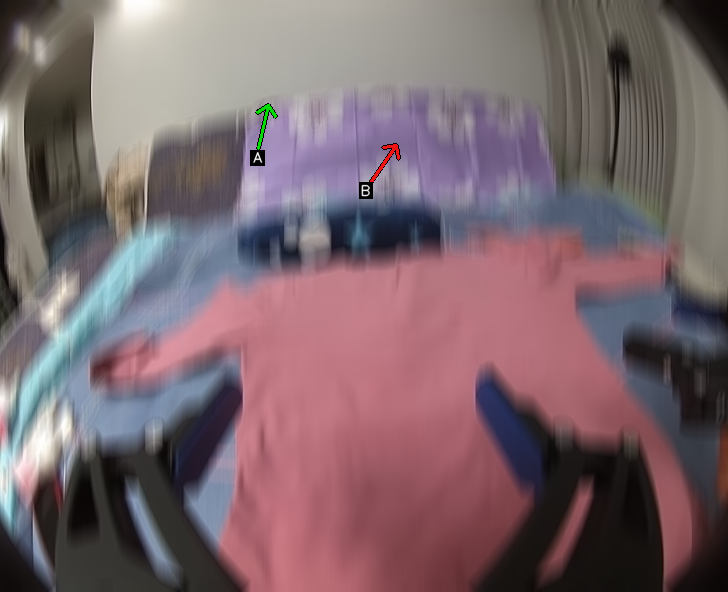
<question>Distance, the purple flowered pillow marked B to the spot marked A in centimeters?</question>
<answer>Approximately 62.3 cm</answer>
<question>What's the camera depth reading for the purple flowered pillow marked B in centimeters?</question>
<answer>Approximately 101.6 cm</answer>
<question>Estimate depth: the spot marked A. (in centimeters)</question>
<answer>Approximately 101.5 cm</answer>
